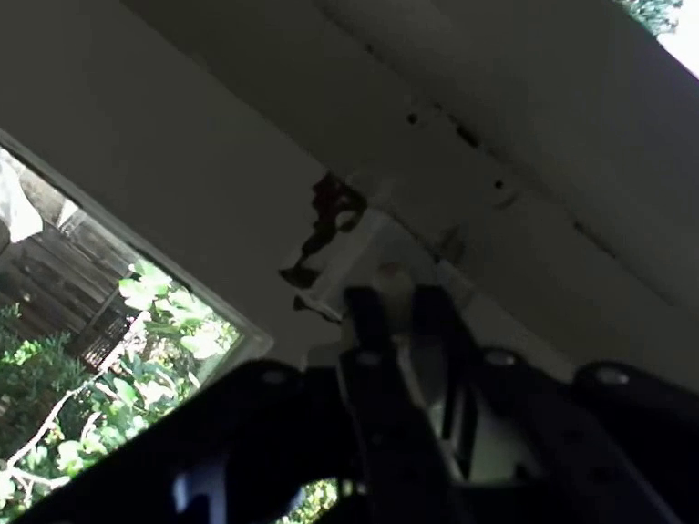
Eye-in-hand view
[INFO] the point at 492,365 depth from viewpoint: 5in
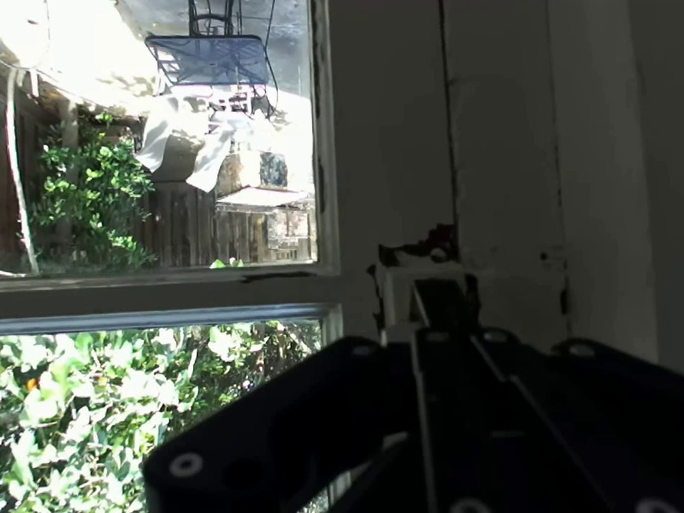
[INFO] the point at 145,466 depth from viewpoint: 3in
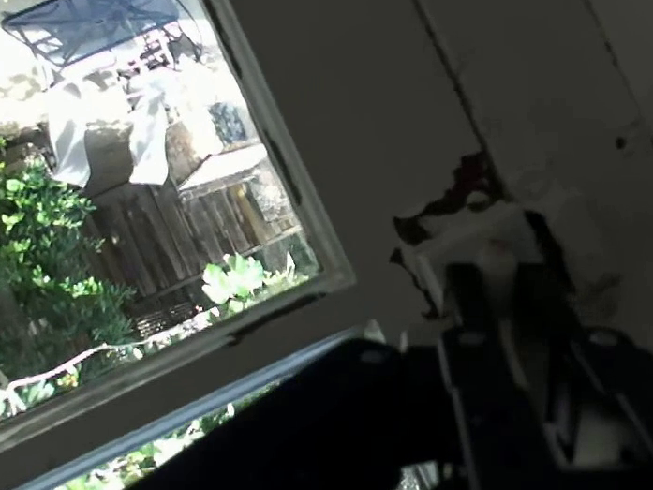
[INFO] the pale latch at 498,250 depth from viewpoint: 7in
